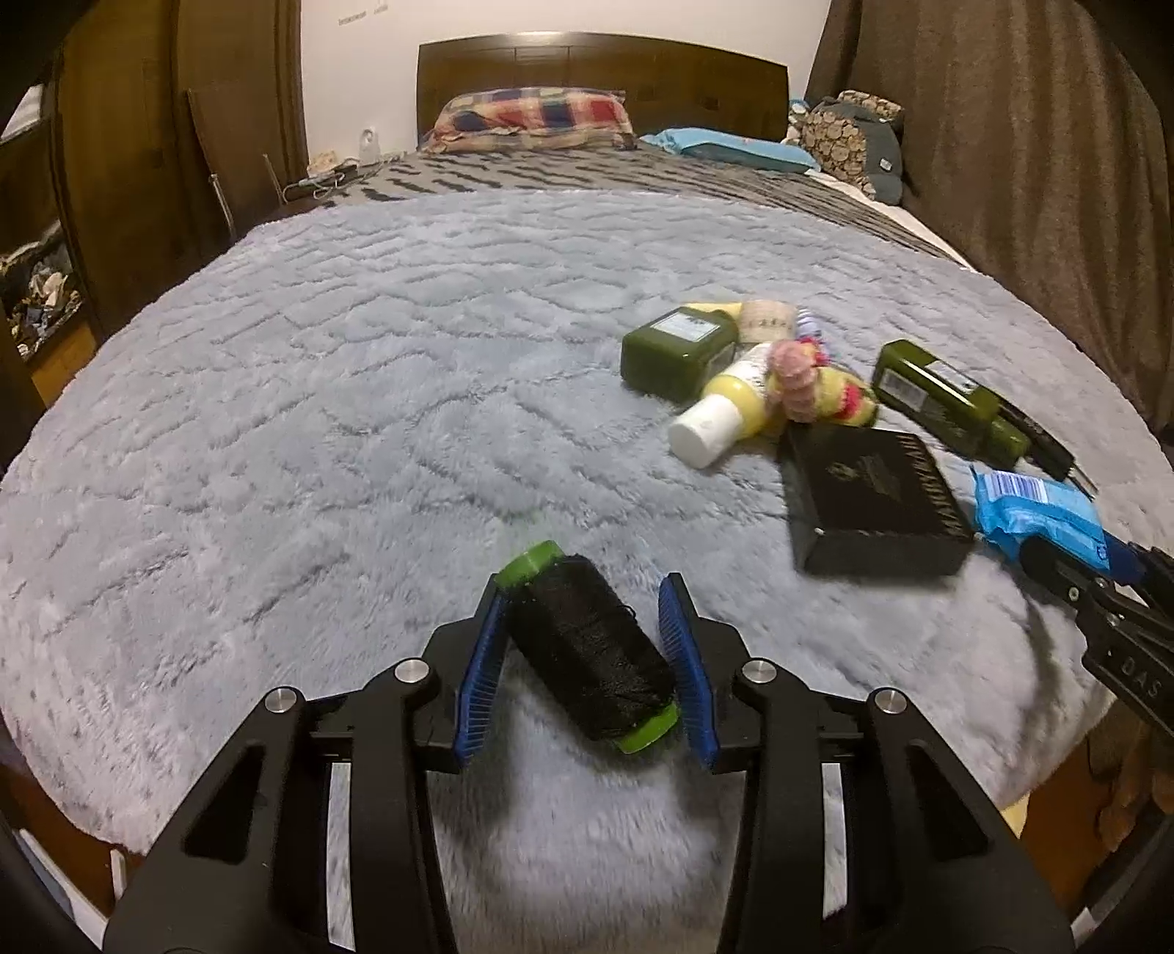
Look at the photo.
A grasp on the yellow bottle at 731,409 requires a jaw opening of about 1.1 in.
In the comparison between the grey plush bed blanket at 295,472 and the green bottle at 670,356, the closer to the camera is the grey plush bed blanket.
